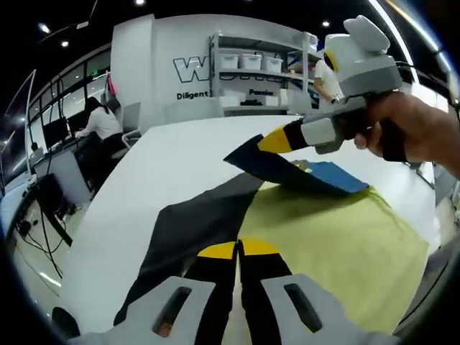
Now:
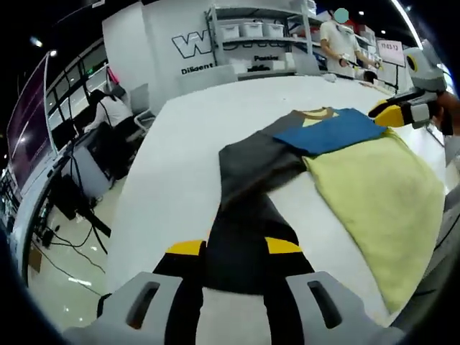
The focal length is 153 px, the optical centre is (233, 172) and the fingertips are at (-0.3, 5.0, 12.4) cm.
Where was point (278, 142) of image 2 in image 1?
[217, 211]
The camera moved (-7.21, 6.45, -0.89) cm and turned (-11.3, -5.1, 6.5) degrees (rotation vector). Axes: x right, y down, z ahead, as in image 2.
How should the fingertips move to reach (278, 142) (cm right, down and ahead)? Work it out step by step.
In image 1: (217, 211)
Lens distortion: small
Corrected for the turn = (217, 211) rotated by (11.3, 5.1, -6.5) degrees = (234, 181)
Parallax in x = 234 - 278 = -44 px
Pixels from centre = 234 - 233 = 1 px
Depth = (focal length * move right - pixels from centre * move ahead) / parallax = (153 * (-7.21) - 1 * (-0.89)) / (-44) = (-1103.13 - (-0.89)) / (-44) = -1102.24 / (-44) = 25.1 cm
Right of the camera ≈ 7.7 cm
Down from the camera ≈ -5.1 cm
Offset = (right, down, depth) - fingertips = (7.7, -5.1, 25.1) - (-0.3, 5.0, 12.4) = (8.0, -10.1, 12.7) cm
Would closing now pinch that exact spot? no
